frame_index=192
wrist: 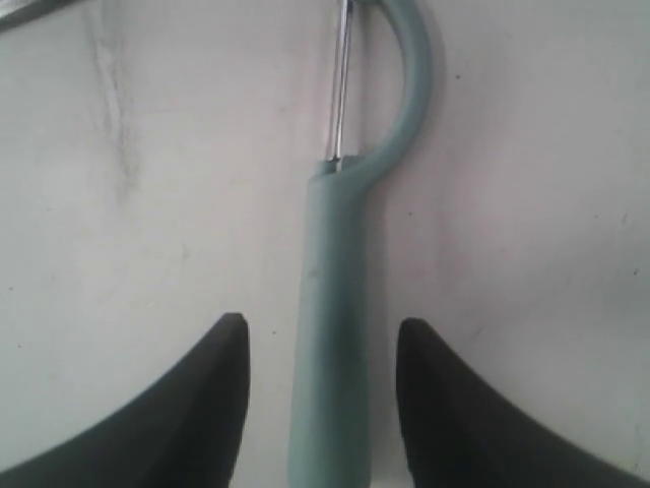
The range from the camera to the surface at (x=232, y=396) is 8.8 cm.
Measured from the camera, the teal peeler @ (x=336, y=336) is 14.0 cm away.
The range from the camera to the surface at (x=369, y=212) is 15.2 cm.
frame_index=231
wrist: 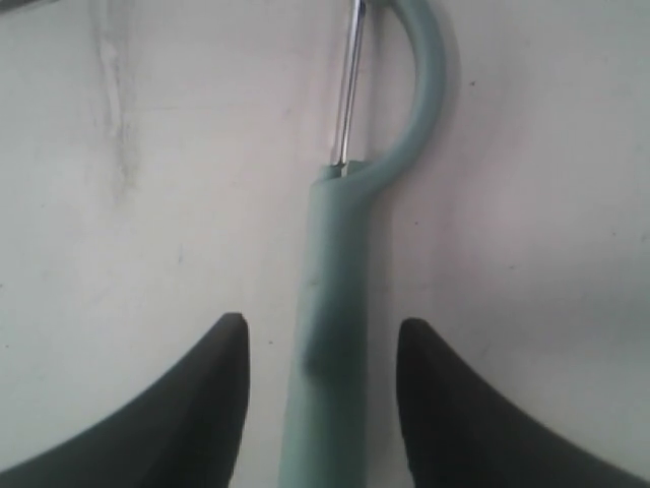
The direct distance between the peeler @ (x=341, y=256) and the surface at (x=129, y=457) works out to 7.8 cm.
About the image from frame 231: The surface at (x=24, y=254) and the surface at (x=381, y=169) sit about 11.1 cm from each other.
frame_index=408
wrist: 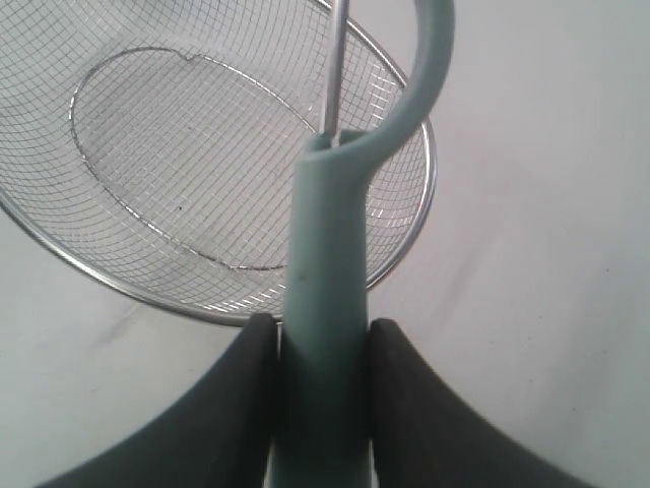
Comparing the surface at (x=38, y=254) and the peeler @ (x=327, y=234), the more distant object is the surface at (x=38, y=254).
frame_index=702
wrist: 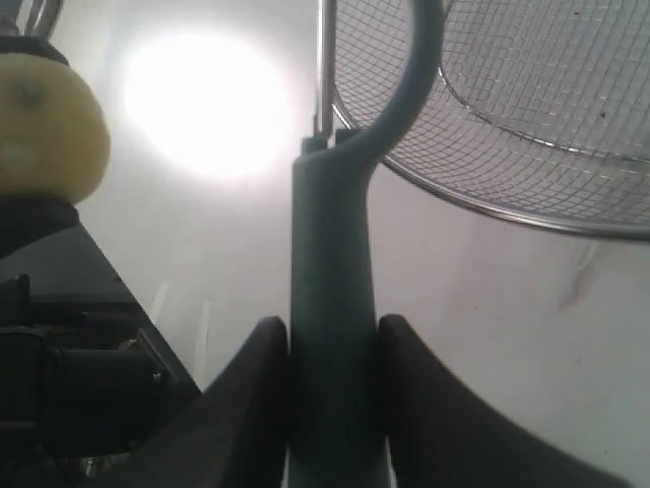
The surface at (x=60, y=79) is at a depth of 16.3 cm.
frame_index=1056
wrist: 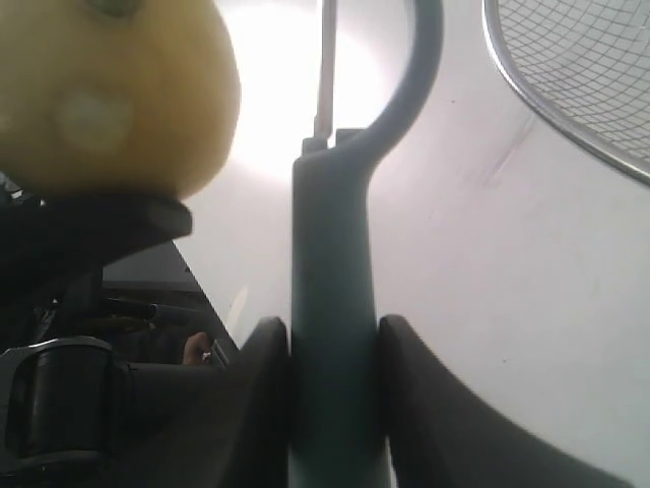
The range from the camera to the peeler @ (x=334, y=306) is 10.4 cm.
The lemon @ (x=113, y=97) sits 8.7 cm from the camera.
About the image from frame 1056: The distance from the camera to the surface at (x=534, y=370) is 24.1 cm.
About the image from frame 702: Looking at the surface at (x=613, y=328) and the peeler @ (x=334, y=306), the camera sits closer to the peeler @ (x=334, y=306).
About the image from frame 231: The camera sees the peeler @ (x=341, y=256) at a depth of 13.5 cm.
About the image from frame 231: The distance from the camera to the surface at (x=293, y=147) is 14.7 cm.
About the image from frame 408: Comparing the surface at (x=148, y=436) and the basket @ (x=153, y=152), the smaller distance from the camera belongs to the surface at (x=148, y=436).
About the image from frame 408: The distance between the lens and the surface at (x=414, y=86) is 12.0 cm.
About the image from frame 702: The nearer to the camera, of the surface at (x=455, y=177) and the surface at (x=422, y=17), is the surface at (x=422, y=17).
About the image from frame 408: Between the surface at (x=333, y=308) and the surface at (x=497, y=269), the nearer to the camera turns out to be the surface at (x=333, y=308).
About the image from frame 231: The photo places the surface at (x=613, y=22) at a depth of 14.0 cm.
